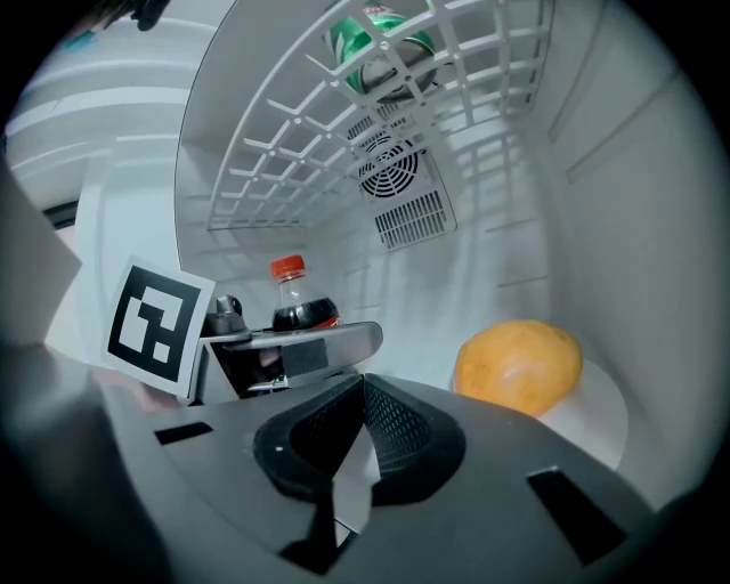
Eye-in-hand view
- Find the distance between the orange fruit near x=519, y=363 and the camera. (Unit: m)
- around 0.075 meters
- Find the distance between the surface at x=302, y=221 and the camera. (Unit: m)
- around 0.282 meters
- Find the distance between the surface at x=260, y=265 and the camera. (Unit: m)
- around 0.218 meters
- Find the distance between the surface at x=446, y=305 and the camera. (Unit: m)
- around 0.198 meters
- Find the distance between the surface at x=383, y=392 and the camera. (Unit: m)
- around 0.084 meters
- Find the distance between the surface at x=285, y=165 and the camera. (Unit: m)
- around 0.261 meters
